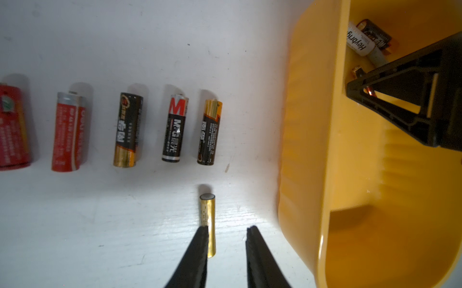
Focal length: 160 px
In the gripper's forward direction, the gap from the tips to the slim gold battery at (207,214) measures 3.0 cm.
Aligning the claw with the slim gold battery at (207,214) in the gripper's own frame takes 1.7 cm to the left and 2.0 cm down.
